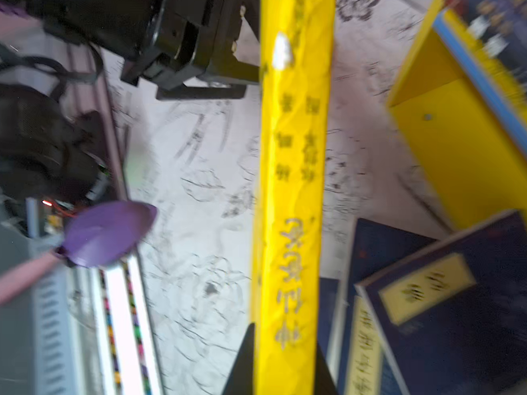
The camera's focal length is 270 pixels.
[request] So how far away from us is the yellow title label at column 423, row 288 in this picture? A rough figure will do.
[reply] Roughly 27 centimetres.
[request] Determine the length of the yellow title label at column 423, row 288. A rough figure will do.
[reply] It measures roughly 10 centimetres.
